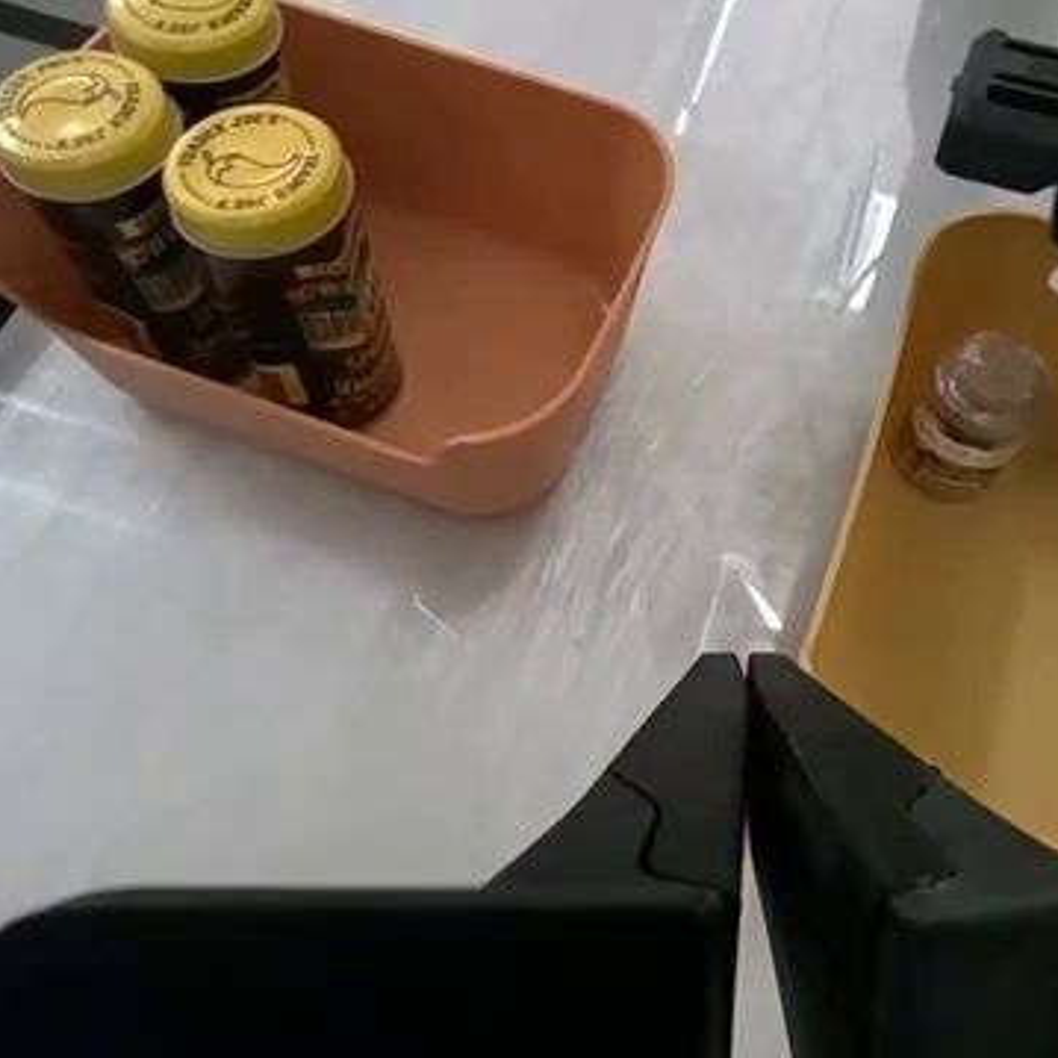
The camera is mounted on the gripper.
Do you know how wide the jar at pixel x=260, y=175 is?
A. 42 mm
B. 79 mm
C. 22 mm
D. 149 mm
A. 42 mm
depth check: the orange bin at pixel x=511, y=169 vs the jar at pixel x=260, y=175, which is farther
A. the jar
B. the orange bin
B. the orange bin
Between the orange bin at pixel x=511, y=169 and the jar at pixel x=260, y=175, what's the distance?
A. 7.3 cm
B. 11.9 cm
B. 11.9 cm
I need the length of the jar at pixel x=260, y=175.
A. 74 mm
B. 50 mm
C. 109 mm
C. 109 mm
